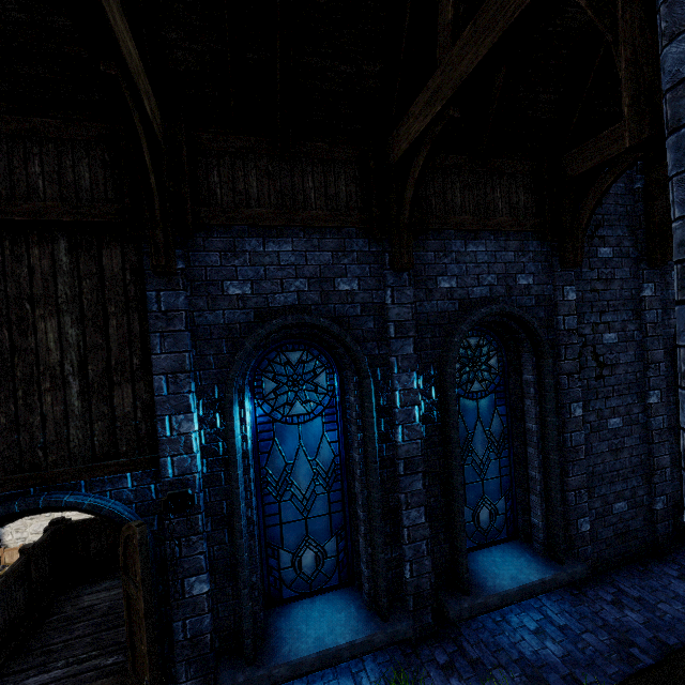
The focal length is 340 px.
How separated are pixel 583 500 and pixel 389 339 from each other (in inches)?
174

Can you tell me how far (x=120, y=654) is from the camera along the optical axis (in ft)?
16.5

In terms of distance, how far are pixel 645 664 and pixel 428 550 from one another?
9.50 feet

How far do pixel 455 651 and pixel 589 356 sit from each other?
496cm

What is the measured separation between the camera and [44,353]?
380 centimetres

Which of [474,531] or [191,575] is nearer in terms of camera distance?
[191,575]

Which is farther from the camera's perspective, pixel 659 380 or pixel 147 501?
pixel 659 380

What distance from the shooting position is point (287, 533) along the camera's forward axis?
485 cm

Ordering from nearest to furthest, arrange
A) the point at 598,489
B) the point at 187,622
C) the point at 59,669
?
the point at 187,622 → the point at 59,669 → the point at 598,489

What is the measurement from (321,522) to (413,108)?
5511 millimetres

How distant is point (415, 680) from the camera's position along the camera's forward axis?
14.3 ft

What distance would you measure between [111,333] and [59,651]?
5.15 m

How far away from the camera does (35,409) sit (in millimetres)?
3777

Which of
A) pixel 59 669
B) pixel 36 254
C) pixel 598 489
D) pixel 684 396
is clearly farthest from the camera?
pixel 598 489

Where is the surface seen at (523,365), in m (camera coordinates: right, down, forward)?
(2.97, 0.38, 5.61)

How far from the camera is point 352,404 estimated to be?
4.69m

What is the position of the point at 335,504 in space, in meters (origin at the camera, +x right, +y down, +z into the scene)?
(-0.10, 2.39, 5.05)

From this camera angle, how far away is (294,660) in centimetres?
411

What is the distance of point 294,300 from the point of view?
450cm

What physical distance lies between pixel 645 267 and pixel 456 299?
395 cm

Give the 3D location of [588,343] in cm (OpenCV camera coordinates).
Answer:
(422, 1, 588)

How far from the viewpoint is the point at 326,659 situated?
4.20 m

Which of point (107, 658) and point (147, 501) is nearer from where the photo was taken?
point (147, 501)
